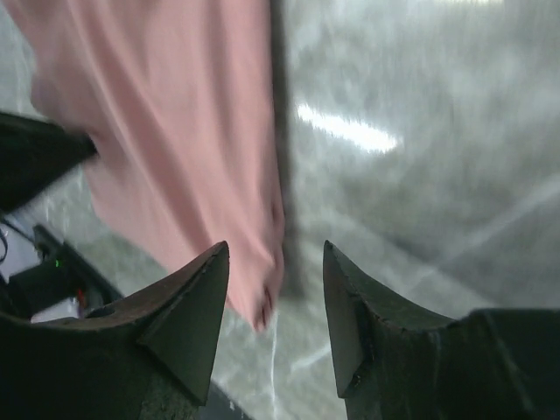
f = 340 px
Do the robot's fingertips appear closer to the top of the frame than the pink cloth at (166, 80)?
Nope.

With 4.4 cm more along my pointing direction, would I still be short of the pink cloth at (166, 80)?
Yep.

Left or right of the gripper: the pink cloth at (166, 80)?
left

